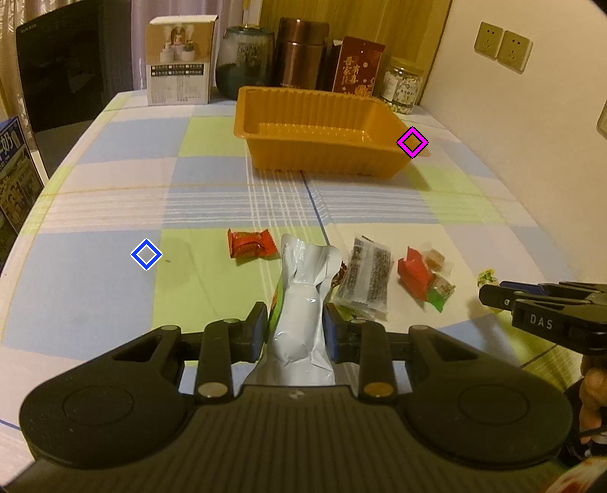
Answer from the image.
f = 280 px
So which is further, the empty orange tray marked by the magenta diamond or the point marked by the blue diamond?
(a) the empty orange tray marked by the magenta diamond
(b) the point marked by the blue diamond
(a) the empty orange tray marked by the magenta diamond
